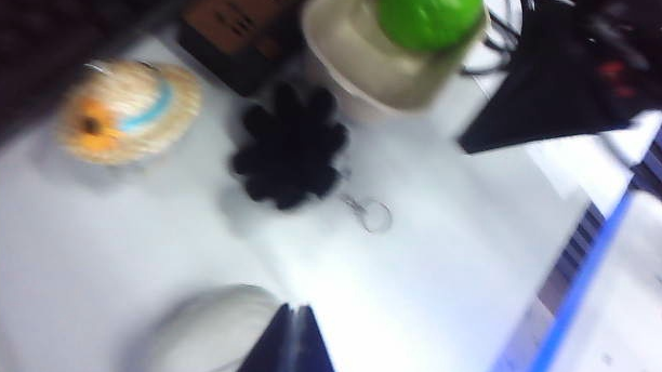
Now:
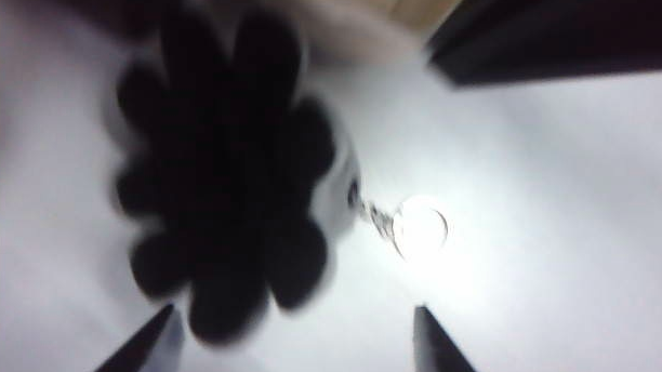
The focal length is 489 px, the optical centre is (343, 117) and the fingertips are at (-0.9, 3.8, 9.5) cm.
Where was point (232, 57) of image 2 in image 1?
[306, 105]
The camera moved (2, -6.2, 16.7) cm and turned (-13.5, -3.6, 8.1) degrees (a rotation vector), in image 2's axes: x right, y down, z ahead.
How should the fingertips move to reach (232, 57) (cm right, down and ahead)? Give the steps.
In image 1: (306, 105)
Lens distortion: small
With the camera's turn undone = (306, 105) rotated by (13.5, 3.6, -8.1) degrees = (326, -9)
Disparity in x = 326 - 232 = 94 px
Pixels from centre = 326 - 343 = -17 px
Depth = (focal length * move right - pixels from centre * move ahead) / disparity = (489 * 2 - (-17) * 16.7) / 94 = (978 - (-283.9)) / 94 = 1261.9 / 94 = 13.4 cm
Right of the camera = (x - centre x) * depth / focal length = (232 - 343) * 13.4 / 489 = -3.0 cm
Down from the camera = (y - centre y) * depth / focal length = (57 - 117) * 13.4 / 489 = -1.6 cm
Offset = (right, down, depth) - fingertips = (-3.0, -1.6, 13.4) - (-0.9, 3.8, 9.5) = (-2.1, -5.4, 3.9) cm
Between the fingers? no
